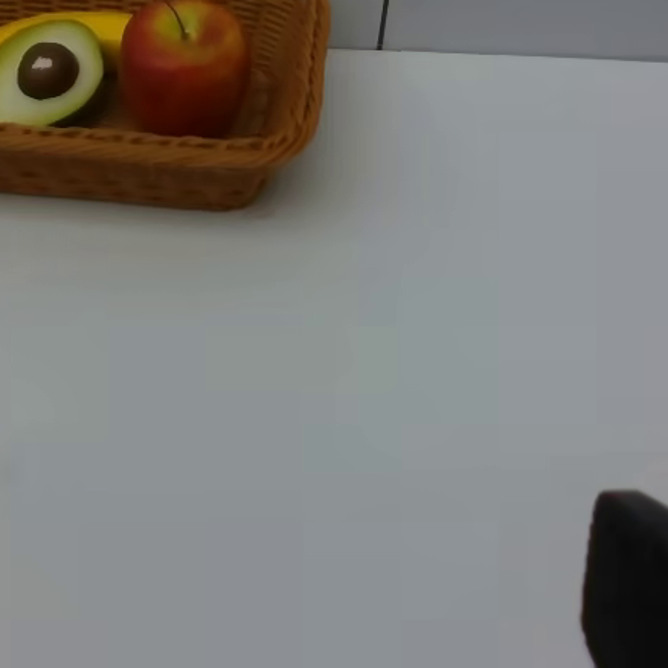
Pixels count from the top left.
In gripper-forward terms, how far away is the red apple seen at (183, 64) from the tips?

Roughly 447 mm.

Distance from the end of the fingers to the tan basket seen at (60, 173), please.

Roughly 443 mm.

